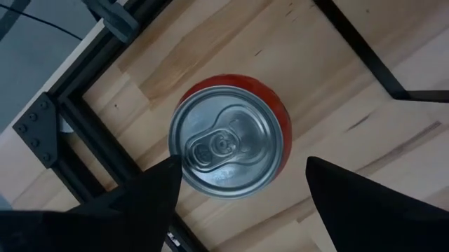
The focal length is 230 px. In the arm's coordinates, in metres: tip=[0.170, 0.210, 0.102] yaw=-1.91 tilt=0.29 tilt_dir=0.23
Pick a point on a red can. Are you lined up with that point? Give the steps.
Red can: at (226, 141)
Spot straight below the gripper: (247, 167)
Offset right in the picture ≈ -0.009 m
Offset up in the picture ≈ 0.014 m
Picture right, in the arm's axes = (cos(yaw), sin(yaw)) = (cos(-1.91), sin(-1.91)) = (-0.333, -0.943)
Picture up, in the arm's axes = (-sin(yaw), cos(yaw)) = (0.943, -0.333)
Move = offset right × picture right + offset up × picture up = -0.009 × (-0.333, -0.943) + 0.014 × (0.943, -0.333) = (0.016, 0.004) m
New position = tip + move = (0.170, 0.210) + (0.016, 0.004) = (0.186, 0.214) m
Distance to move = √(0.016² + 0.004²) = 0.016 m
Lined up (within 0.02 m)? 0.016 < 0.02, so yes
